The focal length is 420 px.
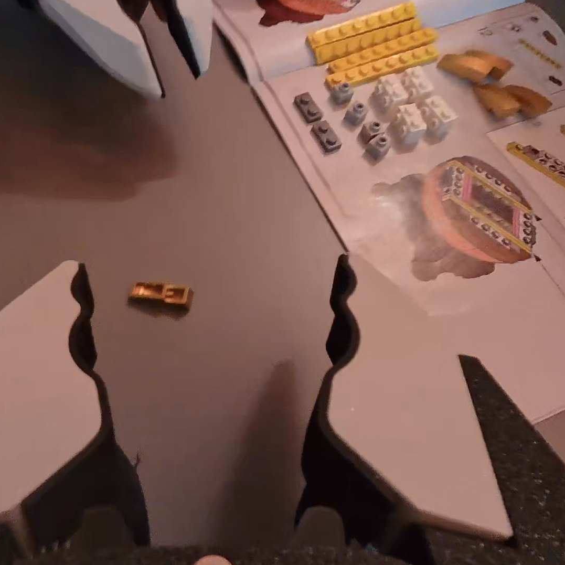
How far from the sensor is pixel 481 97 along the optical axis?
0.785ft

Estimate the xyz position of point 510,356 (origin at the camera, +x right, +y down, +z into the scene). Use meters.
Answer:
(0.087, 0.030, 0.183)

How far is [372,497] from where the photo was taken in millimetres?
66

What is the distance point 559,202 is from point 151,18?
9.22 inches

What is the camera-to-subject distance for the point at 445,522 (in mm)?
63

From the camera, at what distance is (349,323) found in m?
0.101

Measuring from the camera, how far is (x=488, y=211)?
21.2 centimetres

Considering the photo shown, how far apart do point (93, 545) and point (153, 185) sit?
16.7cm

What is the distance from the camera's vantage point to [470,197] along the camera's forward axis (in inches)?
8.42

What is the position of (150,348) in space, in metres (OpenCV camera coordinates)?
(-0.054, 0.026, 0.162)

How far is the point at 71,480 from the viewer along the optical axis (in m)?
0.060

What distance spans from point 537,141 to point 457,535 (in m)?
0.223

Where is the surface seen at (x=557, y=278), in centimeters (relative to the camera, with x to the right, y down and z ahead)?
(11.4, -0.1, 20.2)

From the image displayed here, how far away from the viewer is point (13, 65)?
212 millimetres

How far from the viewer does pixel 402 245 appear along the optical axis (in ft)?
0.650
